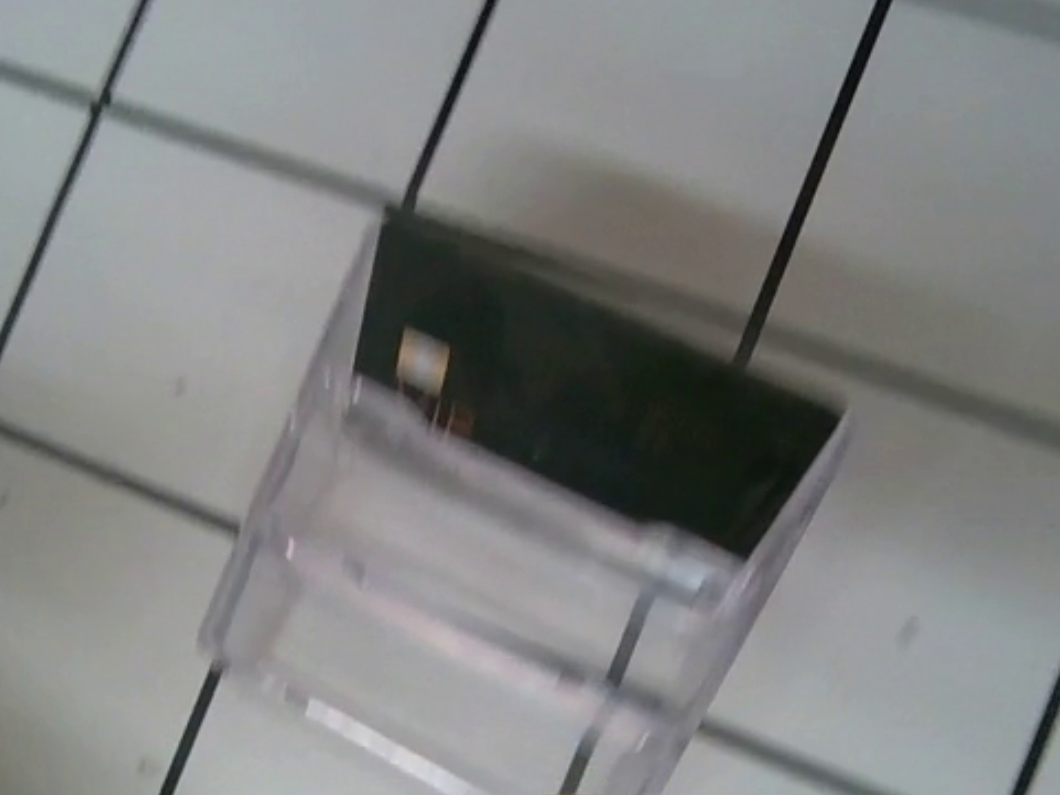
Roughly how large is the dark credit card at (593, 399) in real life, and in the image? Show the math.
Actual size ≈ 9.3 cm
Edges: (369, 291), (789, 494)
Apparent size = √((789 − 369)² + (494 − 291)²) = 466 px
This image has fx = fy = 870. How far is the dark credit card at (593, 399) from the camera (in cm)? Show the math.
Depth = focal length × actual size / apparent size = 870 × 9.3 / 466 = 17.4 cm
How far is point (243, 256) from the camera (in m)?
0.246
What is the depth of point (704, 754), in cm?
21.9
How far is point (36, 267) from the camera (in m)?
0.255
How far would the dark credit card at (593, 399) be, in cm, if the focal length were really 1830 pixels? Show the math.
Depth = focal length × actual size / apparent size = 1830 × 9.3 / 466 = 36.5 cm
